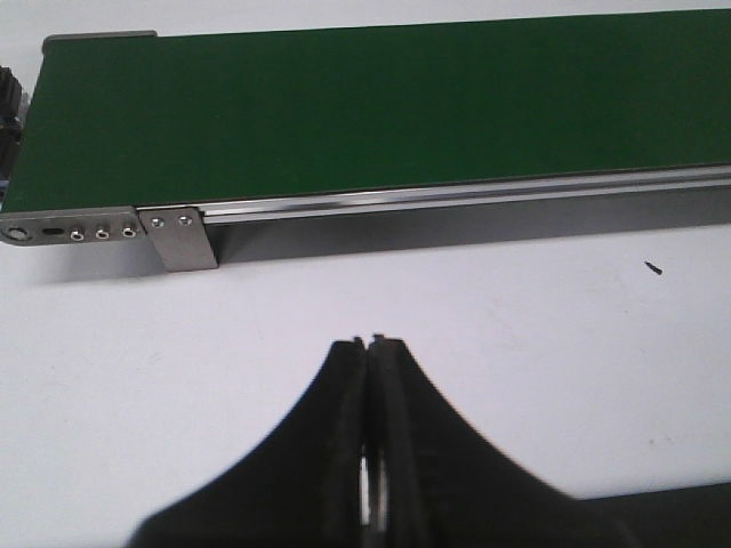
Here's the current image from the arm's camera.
How far away does the point at 34,337 sit from the point where this was shot? (in inches) The camera is 13.9 inches from the point at 34,337.
If I drew a straight line from the point at 434,320 to the point at 235,395, how long would it be? (in inches) The distance is about 5.2 inches.
what's the real distance the point at 292,287 to the point at 384,321
(in inches) It's about 2.6 inches.
Compute the depth of the point at 361,319 in camera coordinates. (in inches) The camera is 14.4 inches from the point at 361,319.
